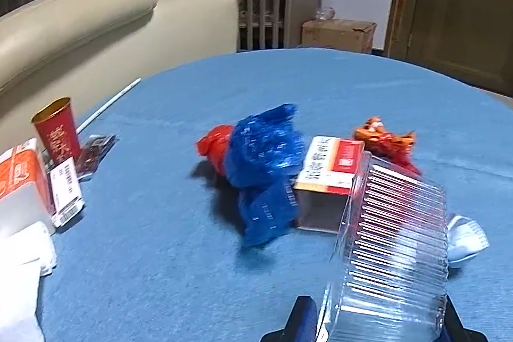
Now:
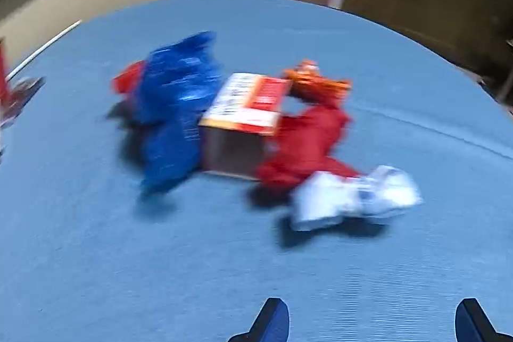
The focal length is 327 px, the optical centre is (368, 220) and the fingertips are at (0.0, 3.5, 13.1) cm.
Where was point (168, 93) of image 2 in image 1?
[266, 162]
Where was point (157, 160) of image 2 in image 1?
[259, 220]
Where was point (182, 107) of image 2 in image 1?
[279, 173]
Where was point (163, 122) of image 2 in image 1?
[259, 186]
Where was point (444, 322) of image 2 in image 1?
out of view
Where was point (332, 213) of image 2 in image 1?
[412, 260]
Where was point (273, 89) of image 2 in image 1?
[350, 151]
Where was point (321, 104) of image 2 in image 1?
[391, 160]
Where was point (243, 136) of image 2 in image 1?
[331, 196]
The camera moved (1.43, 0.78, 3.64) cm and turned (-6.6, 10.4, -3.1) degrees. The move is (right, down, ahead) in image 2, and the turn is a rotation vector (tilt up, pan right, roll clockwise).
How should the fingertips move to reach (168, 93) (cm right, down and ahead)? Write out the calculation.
Same point in image 1: (266, 162)
Lens distortion: too large to triangulate
Estimated depth ≈ 17.4 cm
Right of the camera ≈ -13.2 cm
Down from the camera ≈ -8.4 cm
Offset = (right, down, depth) - fingertips = (-13.2, -8.4, 17.4) - (0.0, 3.5, 13.1) = (-13.2, -11.9, 4.3) cm
Would the fingertips close on that exact spot? no
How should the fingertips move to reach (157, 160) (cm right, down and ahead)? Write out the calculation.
Same point in image 1: (259, 220)
Lens distortion: too large to triangulate
Estimated depth ≈ 18.3 cm
Right of the camera ≈ -14.1 cm
Down from the camera ≈ -4.1 cm
Offset = (right, down, depth) - fingertips = (-14.1, -4.1, 18.3) - (0.0, 3.5, 13.1) = (-14.1, -7.6, 5.2) cm
Would the fingertips close on that exact spot? no
